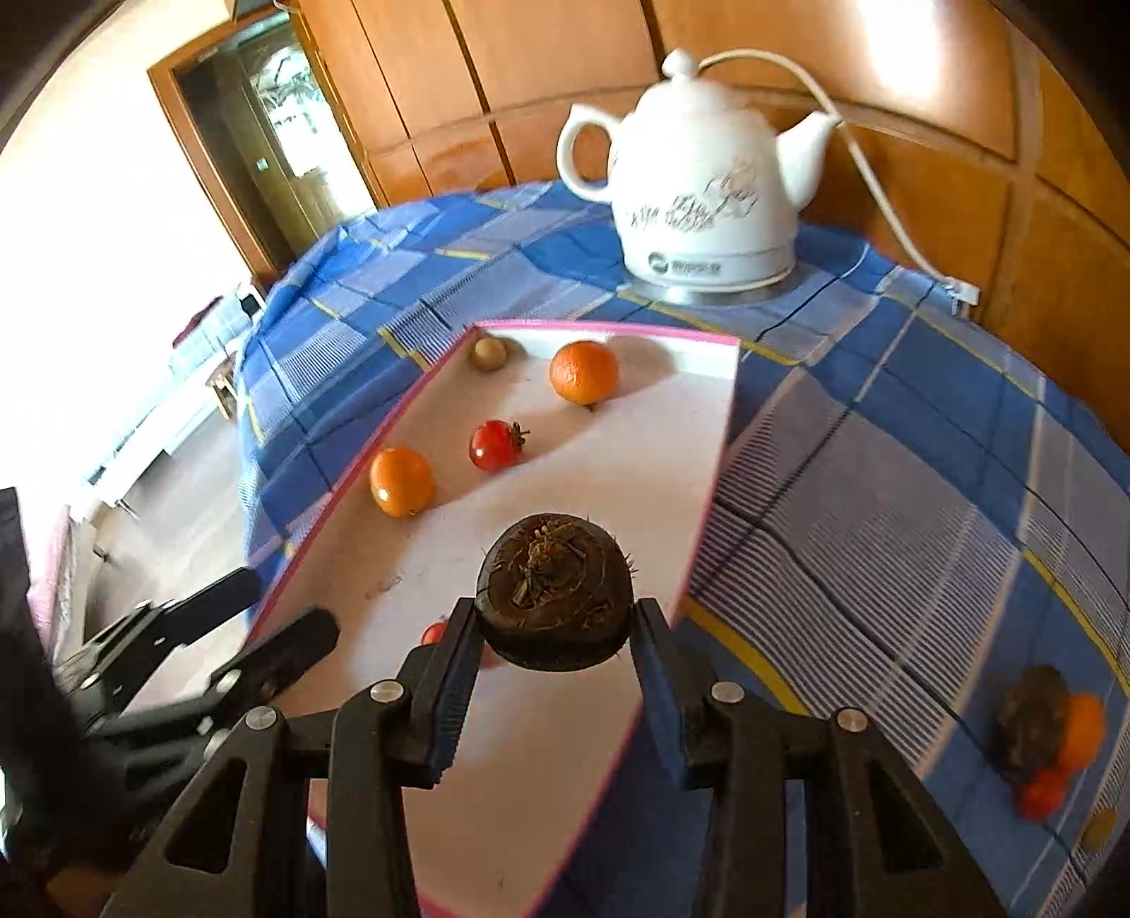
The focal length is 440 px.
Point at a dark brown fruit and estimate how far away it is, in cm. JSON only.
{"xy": [555, 600], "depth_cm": 10.9}
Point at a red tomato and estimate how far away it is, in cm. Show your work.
Position in the image: (496, 441)
Opposite edges: (487, 471), (504, 421)
Size in the image = √((504 - 487)² + (471 - 421)²) = 53 px
Physical size ≈ 2.8 cm
Depth = focal length × physical size / size in the image = 440 × 2.8 / 53 = 23.2 cm
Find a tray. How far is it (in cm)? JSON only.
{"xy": [492, 836], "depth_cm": 13.0}
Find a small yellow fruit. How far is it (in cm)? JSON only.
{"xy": [488, 355], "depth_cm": 28.6}
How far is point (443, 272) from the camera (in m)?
0.46
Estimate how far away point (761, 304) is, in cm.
27.9
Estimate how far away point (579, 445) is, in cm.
23.6
